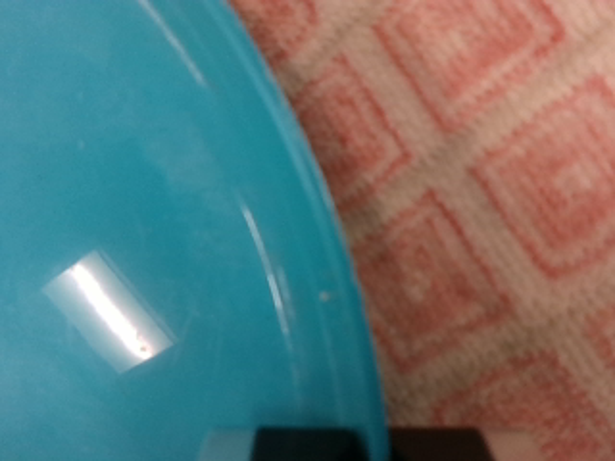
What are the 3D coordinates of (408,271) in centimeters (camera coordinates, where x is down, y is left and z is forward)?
(0.6, -1.2, 7.7)

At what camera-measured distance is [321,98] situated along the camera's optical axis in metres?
0.080

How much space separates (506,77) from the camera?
0.070 metres

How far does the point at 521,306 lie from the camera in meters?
0.072

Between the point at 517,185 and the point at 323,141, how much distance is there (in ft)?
0.085

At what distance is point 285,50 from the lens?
3.19 inches

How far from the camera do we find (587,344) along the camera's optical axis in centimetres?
7.0

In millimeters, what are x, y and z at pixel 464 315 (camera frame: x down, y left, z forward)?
(11, -19, 75)

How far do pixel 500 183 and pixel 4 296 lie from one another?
7.4 cm

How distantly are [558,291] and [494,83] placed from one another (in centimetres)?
2.6

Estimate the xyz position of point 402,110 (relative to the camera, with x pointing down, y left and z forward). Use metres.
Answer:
(-0.015, -0.011, 0.076)

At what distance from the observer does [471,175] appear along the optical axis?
7.3 centimetres

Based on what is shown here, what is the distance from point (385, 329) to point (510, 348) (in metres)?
0.016

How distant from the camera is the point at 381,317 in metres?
0.079

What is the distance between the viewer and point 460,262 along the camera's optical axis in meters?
0.074

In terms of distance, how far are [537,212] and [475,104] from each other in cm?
1.5

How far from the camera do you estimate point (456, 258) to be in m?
0.075
